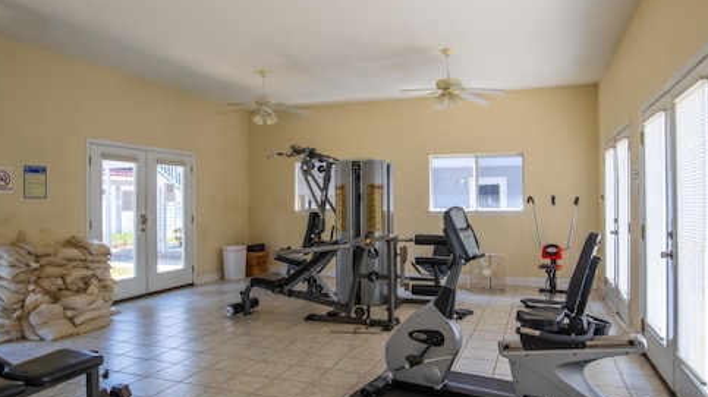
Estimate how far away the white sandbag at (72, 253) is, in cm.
494.9
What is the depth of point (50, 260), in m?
4.779
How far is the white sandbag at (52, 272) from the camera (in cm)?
477.0
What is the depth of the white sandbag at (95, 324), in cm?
488.5
